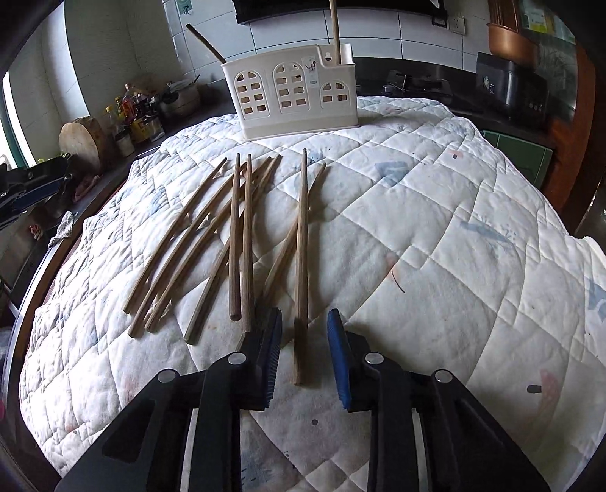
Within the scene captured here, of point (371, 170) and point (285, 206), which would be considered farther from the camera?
point (371, 170)

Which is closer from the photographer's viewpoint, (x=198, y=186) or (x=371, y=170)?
(x=371, y=170)

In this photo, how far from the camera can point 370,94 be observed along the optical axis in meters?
0.584

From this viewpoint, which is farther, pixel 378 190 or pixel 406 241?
pixel 378 190

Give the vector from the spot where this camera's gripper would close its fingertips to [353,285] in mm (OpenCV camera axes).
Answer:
(32, -19, 17)

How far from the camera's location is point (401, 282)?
0.142m

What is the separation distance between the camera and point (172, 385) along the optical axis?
0.059m

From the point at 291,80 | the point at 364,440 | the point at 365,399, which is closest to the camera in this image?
the point at 365,399

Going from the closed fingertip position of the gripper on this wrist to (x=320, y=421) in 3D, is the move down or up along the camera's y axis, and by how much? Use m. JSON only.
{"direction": "down", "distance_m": 0.045}

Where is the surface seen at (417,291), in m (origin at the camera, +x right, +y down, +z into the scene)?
(0.074, 0.021, 0.135)

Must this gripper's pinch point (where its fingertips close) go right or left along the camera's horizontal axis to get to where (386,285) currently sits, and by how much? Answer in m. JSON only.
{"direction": "right", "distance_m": 0.053}

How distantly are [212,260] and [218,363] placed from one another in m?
0.124

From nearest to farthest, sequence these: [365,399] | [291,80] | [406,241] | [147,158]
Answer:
[365,399] < [406,241] < [291,80] < [147,158]

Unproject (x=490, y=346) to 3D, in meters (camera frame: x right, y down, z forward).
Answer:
(0.115, 0.054, 0.100)

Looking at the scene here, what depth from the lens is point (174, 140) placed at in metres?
0.493

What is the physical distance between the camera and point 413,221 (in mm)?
175

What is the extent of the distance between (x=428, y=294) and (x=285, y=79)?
1.070 feet

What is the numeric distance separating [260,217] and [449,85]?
2.910 feet

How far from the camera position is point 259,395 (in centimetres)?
6.3

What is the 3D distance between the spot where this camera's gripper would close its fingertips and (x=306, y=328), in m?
0.004

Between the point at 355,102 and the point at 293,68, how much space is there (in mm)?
109

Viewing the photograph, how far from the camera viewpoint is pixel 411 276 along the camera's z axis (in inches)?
5.63

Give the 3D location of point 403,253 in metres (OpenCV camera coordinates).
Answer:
(0.073, -0.003, 0.156)

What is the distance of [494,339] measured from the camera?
0.101 meters

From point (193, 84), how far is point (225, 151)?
841mm

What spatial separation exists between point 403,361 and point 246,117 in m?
0.380

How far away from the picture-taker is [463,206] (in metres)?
0.178
